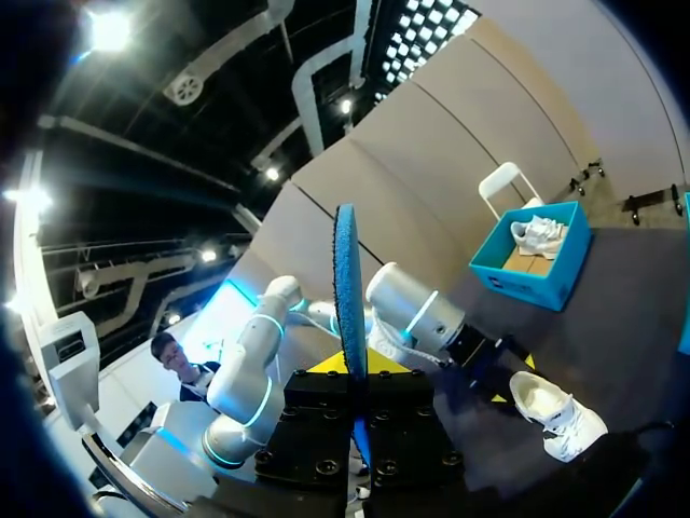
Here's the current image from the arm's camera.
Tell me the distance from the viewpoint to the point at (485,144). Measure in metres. 1.61 m
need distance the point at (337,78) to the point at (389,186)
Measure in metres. 4.39 m
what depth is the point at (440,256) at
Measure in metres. 1.90 m
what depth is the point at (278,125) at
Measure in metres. 4.34 m
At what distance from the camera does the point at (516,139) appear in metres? 1.48 m
